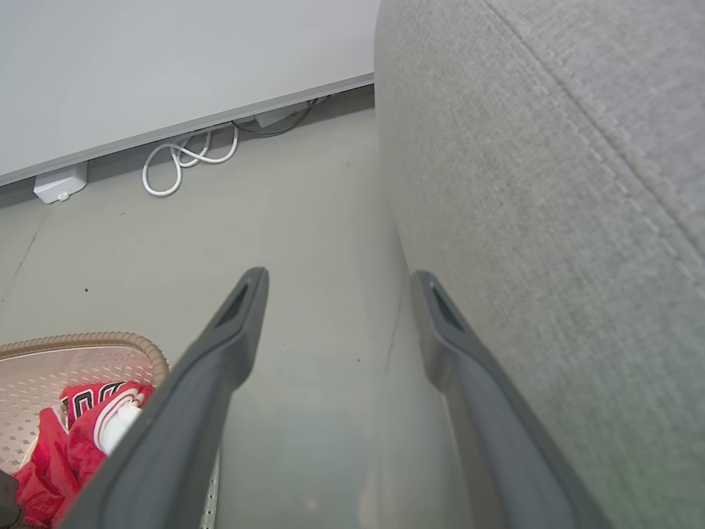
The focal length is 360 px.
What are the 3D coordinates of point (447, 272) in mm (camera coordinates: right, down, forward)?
(48, 4, 184)

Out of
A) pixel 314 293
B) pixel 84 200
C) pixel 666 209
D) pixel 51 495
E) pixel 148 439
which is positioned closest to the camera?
pixel 148 439

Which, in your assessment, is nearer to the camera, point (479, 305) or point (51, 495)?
point (479, 305)

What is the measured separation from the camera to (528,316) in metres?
0.118

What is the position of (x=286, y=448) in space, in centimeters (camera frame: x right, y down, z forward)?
(-7.1, 19.7, 38.0)

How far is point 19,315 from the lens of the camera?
0.541 m

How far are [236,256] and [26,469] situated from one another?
33.3cm

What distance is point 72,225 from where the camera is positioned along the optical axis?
64.5 cm

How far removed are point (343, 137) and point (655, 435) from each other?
0.656 metres

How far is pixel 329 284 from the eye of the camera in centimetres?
48.9

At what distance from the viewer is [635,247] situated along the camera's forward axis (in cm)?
9.0

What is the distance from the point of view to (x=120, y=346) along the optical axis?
0.992 ft

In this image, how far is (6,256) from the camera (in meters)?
0.627

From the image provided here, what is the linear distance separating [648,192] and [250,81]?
0.643m

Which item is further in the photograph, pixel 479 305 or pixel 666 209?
pixel 479 305

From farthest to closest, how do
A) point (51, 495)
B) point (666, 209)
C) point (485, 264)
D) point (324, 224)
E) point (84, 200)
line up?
1. point (84, 200)
2. point (324, 224)
3. point (51, 495)
4. point (485, 264)
5. point (666, 209)

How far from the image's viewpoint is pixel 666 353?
0.264 ft

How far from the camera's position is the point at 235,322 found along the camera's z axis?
0.082 m

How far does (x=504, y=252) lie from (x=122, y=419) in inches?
12.33

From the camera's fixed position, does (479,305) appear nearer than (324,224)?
Yes

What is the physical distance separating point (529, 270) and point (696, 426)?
5.7cm

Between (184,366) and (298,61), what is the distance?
2.093 ft

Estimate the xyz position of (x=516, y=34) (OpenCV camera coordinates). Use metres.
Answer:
(0.065, -0.091, 0.140)
